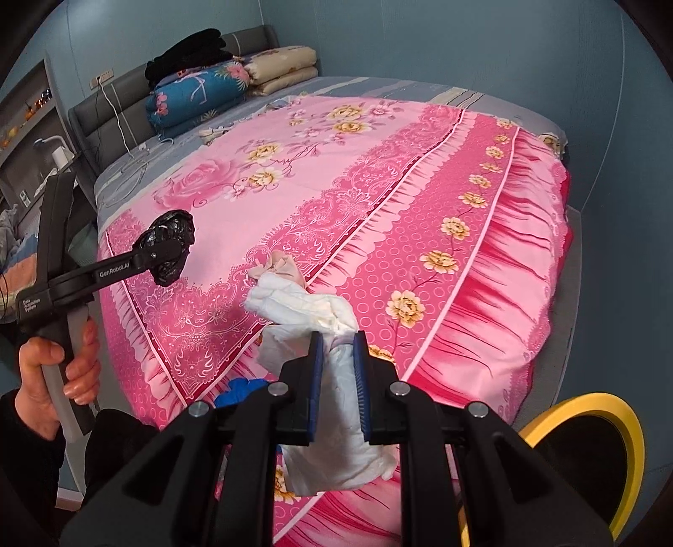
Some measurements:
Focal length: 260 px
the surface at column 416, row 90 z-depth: 105.9 cm
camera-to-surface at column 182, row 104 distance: 98.6 cm
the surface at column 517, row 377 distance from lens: 24.3 cm
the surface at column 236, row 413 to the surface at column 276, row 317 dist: 6.9 cm
